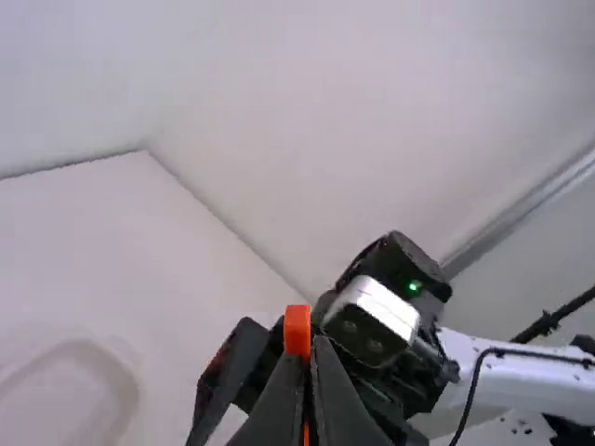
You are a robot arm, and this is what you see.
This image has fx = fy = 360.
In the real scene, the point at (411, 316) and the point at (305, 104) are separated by 770mm, point to point.
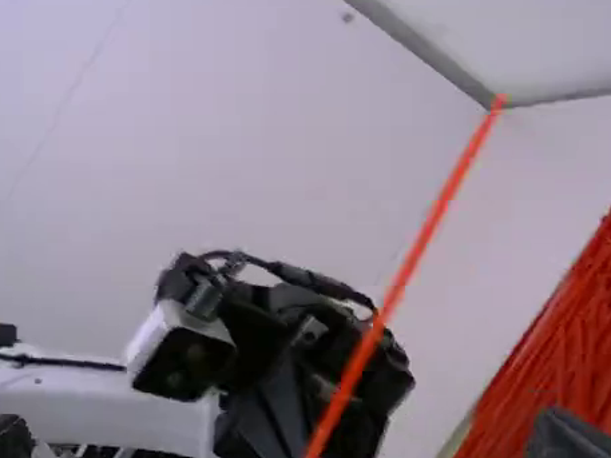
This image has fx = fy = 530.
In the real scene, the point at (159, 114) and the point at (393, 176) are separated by 407mm, point to point.
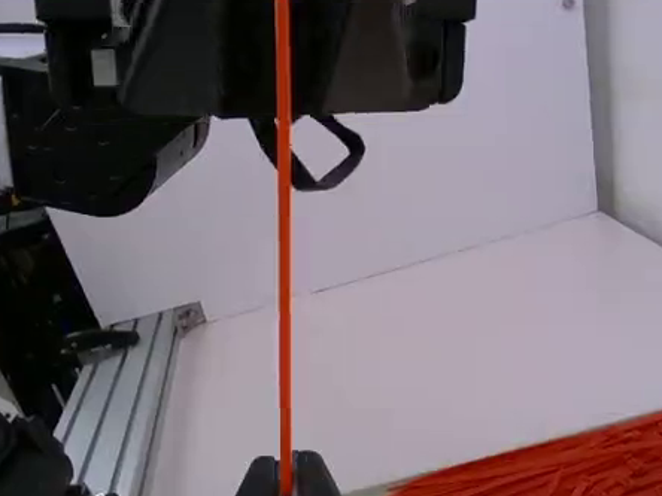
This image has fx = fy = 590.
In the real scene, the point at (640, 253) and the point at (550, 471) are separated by 401mm, point to point.
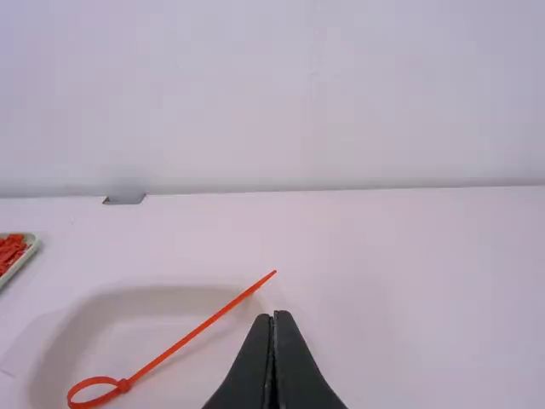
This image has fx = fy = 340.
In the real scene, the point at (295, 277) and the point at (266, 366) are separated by 332mm, point to point.
